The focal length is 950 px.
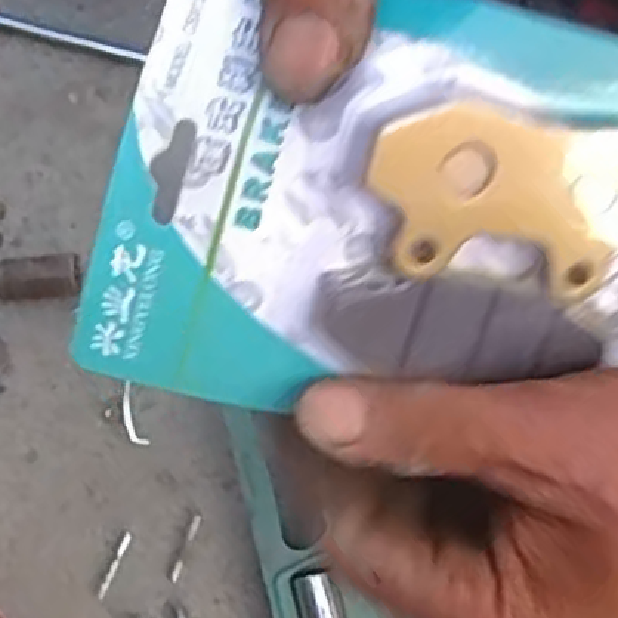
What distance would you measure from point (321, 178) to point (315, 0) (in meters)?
0.037

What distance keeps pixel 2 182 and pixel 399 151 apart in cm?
49.3

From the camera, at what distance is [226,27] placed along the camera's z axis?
0.687 feet

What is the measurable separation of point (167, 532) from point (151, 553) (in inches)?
0.63

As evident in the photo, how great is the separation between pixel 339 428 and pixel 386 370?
1.8 centimetres

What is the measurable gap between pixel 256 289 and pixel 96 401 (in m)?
0.408

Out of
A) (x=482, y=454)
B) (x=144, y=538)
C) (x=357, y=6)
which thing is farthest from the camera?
(x=144, y=538)

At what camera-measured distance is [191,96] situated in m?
0.208

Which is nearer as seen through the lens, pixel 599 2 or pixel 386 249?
pixel 386 249

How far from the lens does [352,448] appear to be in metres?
0.222

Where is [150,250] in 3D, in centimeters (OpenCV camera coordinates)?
(-3.6, -1.3, 21.3)

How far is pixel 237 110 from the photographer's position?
20.8cm

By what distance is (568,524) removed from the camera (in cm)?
21.5

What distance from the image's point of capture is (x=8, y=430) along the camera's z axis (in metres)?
0.597

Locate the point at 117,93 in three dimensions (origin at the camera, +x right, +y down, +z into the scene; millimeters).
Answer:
(-135, -151, 658)

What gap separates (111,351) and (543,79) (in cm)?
11.5

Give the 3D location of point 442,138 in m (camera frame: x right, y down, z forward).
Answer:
(0.028, -0.037, 0.205)

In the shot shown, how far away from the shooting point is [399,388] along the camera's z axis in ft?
0.744

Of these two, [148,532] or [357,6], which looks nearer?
[357,6]

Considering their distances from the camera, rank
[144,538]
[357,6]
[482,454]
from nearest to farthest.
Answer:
[357,6] → [482,454] → [144,538]

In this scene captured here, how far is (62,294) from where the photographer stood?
0.600 m

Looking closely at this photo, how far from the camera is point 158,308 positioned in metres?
0.219

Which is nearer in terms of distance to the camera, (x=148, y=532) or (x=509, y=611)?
(x=509, y=611)
